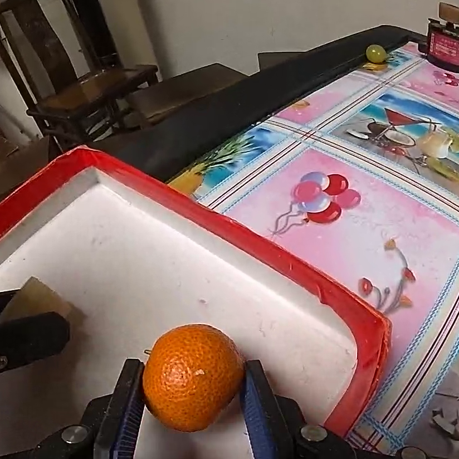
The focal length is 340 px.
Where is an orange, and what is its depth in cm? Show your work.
Location: (195, 366)
Opposite edges: (155, 417), (223, 334)
Span in pixels = √((223 − 155)² + (417 − 334)²) = 107 px
Real span ≈ 3.5 cm
Distance = focal length × real span / span in pixels = 340 × 3.5 / 107 = 11.1 cm
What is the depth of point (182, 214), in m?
0.166
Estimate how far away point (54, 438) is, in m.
0.076
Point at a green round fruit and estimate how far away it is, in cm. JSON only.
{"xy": [377, 55], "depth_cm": 28.7}
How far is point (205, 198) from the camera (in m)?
0.209
